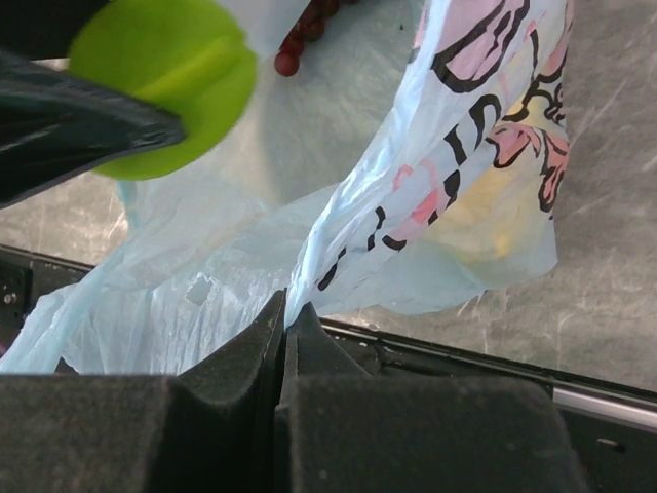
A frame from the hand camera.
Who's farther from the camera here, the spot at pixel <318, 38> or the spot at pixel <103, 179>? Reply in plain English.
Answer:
Ranking the spot at pixel <318, 38> and the spot at pixel <103, 179> by depth, the farther comes out as the spot at pixel <103, 179>.
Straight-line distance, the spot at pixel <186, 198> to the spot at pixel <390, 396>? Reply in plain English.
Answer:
The real-world distance between the spot at pixel <186, 198> and the spot at pixel <390, 396> is approximately 39.5 cm.
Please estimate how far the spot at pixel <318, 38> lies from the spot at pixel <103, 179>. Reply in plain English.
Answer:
Between the spot at pixel <318, 38> and the spot at pixel <103, 179>, the distance is 26.3 cm.
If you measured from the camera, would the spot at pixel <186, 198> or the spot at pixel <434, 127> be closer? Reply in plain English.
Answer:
From the camera's viewpoint, the closer of the spot at pixel <186, 198> and the spot at pixel <434, 127> is the spot at pixel <434, 127>.
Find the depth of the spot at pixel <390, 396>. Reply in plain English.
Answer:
Along the camera's viewing axis, the spot at pixel <390, 396> is 3.2 cm out.
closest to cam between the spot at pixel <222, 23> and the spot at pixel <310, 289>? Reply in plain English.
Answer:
Of the spot at pixel <222, 23> and the spot at pixel <310, 289>, the camera is closer to the spot at pixel <310, 289>.
